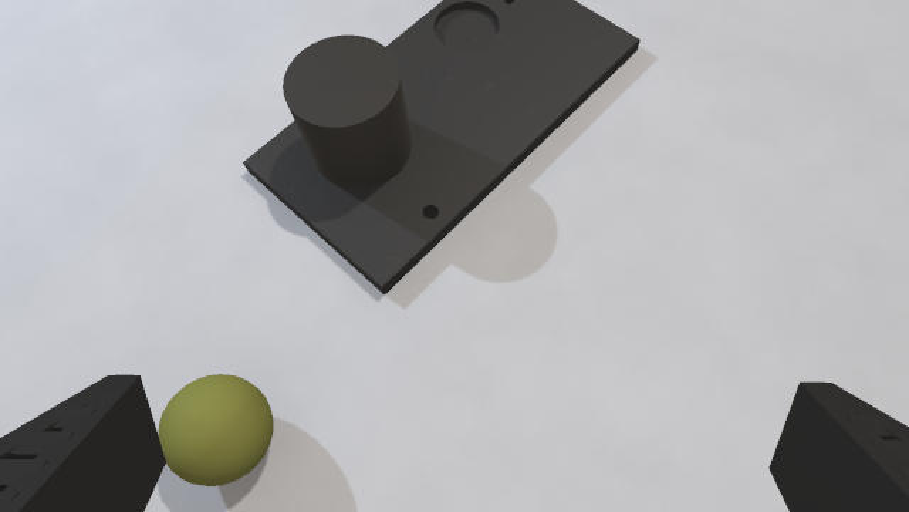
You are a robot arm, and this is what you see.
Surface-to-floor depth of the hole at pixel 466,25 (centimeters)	0.5
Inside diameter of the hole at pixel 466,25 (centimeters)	3.4
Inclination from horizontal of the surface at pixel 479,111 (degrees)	0
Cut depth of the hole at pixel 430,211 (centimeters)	0.7
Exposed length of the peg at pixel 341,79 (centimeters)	4.6
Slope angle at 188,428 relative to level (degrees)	10
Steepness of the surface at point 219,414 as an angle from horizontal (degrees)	24
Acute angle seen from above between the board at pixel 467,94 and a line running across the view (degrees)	47
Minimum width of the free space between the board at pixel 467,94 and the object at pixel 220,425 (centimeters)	6.3
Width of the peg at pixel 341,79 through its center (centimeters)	4.8
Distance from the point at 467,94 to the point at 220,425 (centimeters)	18.7
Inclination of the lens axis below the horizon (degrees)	65
